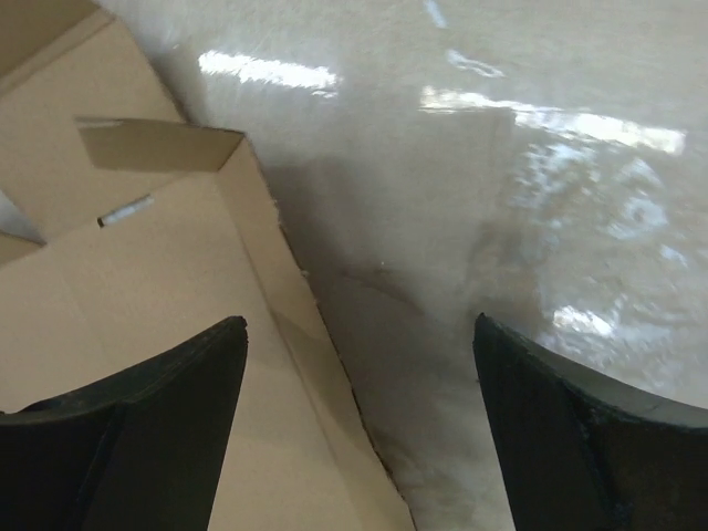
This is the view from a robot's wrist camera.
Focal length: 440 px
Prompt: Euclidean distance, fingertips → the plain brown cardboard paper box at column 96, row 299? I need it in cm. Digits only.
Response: 12.1

